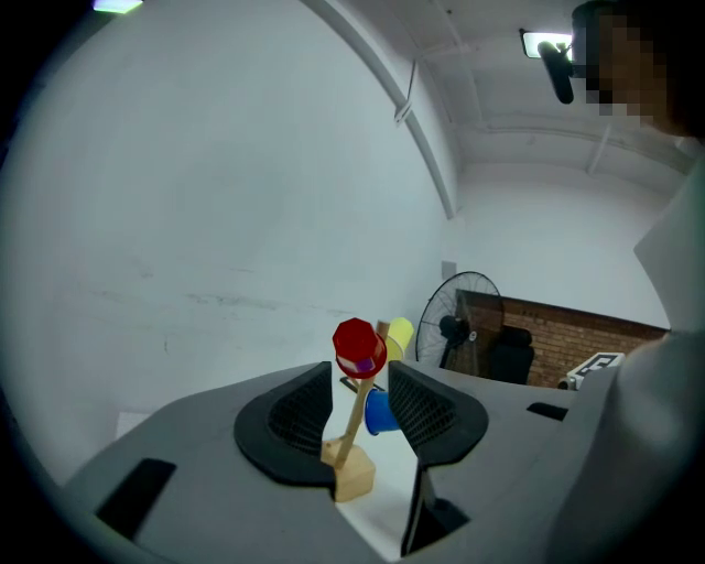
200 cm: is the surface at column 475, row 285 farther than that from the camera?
no

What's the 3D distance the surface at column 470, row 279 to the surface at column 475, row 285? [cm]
My estimate is 8.4 cm.

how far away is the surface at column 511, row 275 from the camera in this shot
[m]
Its depth is about 1.274 m.

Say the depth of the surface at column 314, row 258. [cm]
45.6 cm from the camera.

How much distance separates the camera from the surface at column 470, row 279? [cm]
I'd say 94.4 cm.

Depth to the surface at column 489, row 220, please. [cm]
Around 147.2 cm.

